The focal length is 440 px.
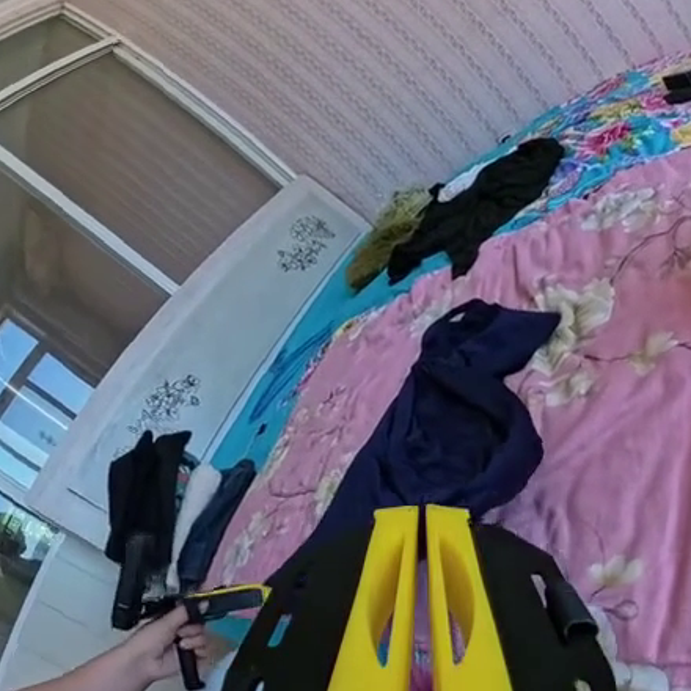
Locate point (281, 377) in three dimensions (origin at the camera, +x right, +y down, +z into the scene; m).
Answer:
(-0.237, 0.113, 1.662)

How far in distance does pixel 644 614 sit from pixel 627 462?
0.14 metres

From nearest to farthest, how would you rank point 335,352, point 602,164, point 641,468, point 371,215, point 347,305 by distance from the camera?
point 641,468, point 602,164, point 335,352, point 347,305, point 371,215

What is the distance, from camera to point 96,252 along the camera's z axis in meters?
1.82

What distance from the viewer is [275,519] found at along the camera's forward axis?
0.80 metres

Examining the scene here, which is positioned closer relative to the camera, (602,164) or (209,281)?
(602,164)

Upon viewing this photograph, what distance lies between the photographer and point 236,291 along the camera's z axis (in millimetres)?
1948

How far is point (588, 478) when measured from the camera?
13.56 inches

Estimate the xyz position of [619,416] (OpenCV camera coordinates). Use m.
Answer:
(0.256, 0.052, 0.363)

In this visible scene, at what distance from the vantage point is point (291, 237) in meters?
2.23

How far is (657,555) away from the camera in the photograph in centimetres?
24.2

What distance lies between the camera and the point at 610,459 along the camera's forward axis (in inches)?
13.34

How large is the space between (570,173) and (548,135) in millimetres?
498

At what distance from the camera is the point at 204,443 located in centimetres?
158.9

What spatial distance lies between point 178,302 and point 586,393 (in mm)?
1690

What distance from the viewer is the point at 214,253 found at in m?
2.00

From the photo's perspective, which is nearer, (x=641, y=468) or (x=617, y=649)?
(x=617, y=649)

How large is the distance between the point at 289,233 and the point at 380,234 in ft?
2.17

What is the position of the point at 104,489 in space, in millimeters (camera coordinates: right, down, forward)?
(-844, 426, 1359)

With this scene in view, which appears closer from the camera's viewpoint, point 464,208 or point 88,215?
point 464,208

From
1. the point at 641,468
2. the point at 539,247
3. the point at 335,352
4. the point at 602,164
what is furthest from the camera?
the point at 335,352

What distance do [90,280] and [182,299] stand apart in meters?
0.51

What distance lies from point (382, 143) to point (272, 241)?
72.2 cm
